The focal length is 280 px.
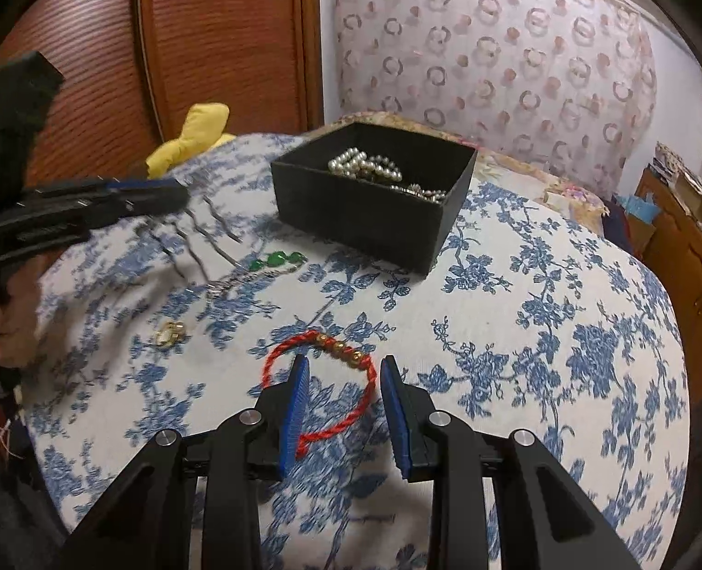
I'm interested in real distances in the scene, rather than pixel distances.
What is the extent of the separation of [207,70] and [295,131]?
0.577 m

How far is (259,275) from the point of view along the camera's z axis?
0.618 ft

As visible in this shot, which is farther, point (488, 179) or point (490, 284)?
point (488, 179)

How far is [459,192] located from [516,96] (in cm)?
189.5

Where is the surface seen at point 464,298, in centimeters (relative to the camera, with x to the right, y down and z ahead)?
(7.4, 0.8, 17.5)

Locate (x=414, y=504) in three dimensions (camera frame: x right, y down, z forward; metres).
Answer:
(0.029, 0.097, 0.095)

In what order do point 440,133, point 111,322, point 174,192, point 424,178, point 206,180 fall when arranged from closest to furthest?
1. point 174,192
2. point 111,322
3. point 424,178
4. point 206,180
5. point 440,133

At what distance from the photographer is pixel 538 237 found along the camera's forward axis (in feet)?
0.731

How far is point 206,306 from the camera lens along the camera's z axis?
170 mm

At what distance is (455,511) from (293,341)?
124 mm

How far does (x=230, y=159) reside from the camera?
0.342 meters

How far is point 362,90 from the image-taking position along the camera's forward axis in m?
1.803

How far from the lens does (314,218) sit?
0.205m

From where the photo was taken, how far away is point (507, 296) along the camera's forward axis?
0.576 feet

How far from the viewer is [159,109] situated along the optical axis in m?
0.574

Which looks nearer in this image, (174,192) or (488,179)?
(174,192)

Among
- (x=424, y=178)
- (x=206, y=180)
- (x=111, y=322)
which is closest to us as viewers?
(x=111, y=322)

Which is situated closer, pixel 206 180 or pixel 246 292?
pixel 246 292

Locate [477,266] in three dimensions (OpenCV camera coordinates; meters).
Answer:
(0.093, -0.014, 0.194)

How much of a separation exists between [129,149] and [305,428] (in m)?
0.916

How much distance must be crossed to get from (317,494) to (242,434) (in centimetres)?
6.5

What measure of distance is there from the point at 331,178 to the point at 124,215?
0.415 ft

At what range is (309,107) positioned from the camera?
1179mm
